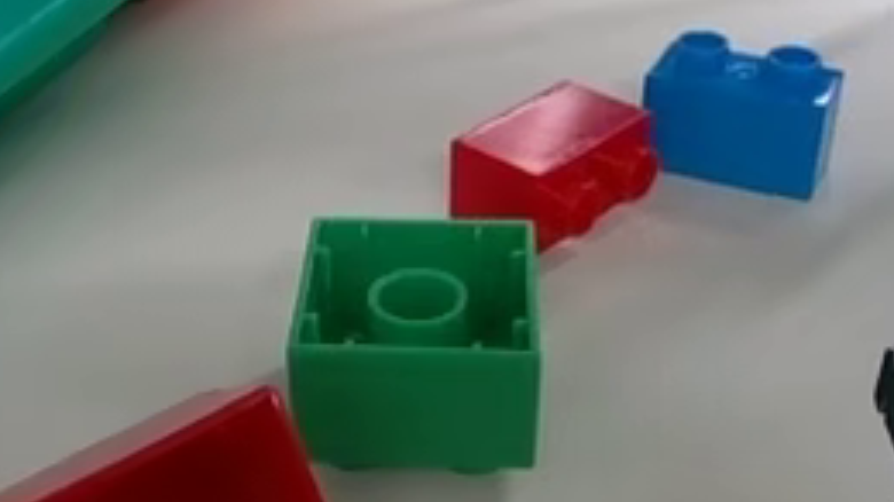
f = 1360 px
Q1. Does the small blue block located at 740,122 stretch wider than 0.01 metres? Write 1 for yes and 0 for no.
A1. 1

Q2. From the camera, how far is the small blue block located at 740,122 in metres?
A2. About 0.241 metres from the camera.

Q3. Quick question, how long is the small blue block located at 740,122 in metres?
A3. I'd say 0.033 metres.

